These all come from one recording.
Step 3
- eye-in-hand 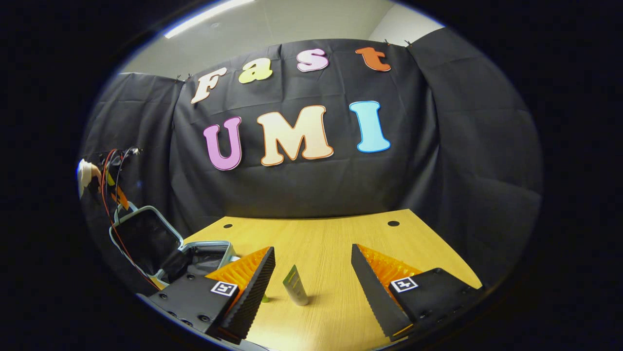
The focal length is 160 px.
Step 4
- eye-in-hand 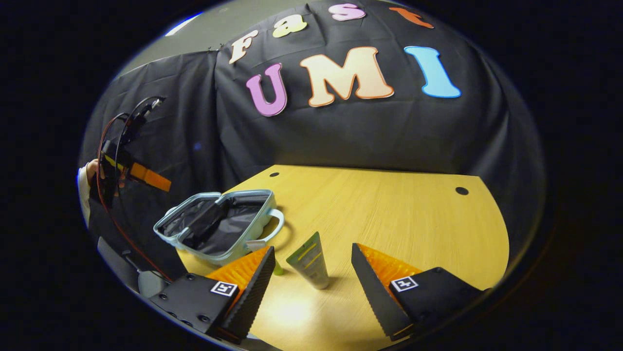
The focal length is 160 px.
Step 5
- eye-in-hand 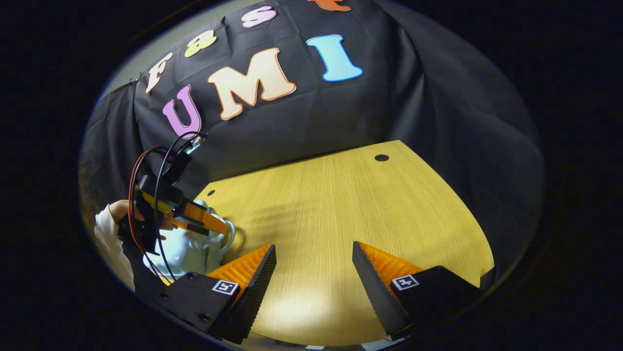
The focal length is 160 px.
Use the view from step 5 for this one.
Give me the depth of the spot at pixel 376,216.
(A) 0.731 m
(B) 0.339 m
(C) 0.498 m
(B) 0.339 m
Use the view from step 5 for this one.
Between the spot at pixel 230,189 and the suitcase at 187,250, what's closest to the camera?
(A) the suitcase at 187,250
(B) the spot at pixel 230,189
(A) the suitcase at 187,250
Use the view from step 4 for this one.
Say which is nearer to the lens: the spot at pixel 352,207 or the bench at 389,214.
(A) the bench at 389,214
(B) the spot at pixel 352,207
(A) the bench at 389,214
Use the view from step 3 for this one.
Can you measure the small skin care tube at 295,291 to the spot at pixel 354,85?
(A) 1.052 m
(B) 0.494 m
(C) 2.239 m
(A) 1.052 m
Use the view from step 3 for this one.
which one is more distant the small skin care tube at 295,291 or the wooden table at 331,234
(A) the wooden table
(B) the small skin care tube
(A) the wooden table
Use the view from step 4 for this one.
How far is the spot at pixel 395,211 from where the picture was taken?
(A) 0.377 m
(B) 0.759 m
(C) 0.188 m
(A) 0.377 m
